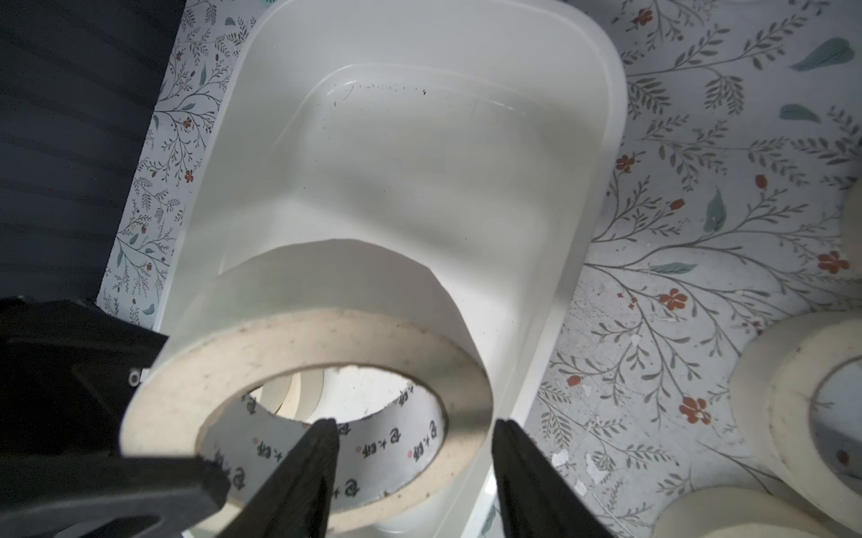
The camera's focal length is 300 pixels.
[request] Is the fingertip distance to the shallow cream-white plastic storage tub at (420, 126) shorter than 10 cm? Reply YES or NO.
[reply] NO.
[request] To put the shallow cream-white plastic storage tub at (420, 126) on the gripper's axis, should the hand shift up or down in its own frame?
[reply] Up.
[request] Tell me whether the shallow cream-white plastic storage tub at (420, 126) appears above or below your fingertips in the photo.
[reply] Above.
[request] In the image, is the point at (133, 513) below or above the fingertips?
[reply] Below.
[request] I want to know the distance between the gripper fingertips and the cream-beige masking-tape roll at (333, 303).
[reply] About 4.9 cm.
